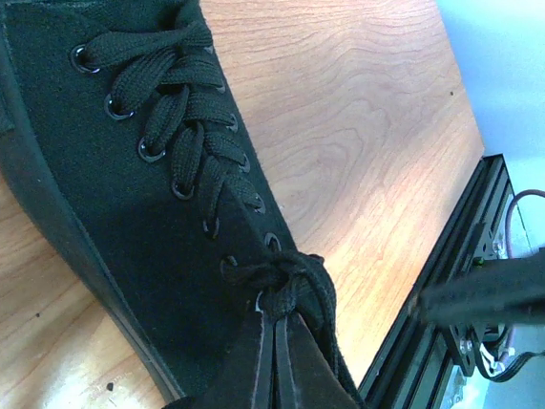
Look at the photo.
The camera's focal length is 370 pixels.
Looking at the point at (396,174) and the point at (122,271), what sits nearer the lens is the point at (122,271).
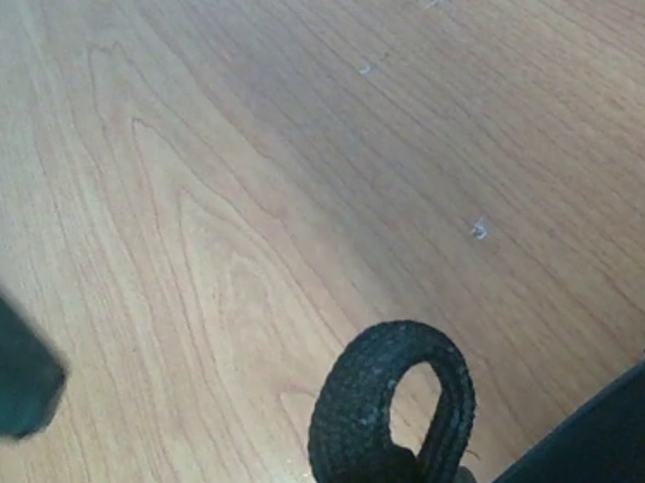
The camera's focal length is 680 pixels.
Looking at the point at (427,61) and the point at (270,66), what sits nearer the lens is the point at (427,61).
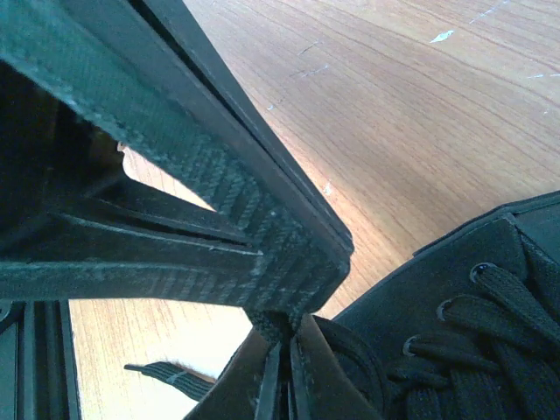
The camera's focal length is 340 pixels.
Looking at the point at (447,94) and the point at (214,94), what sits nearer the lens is the point at (214,94).
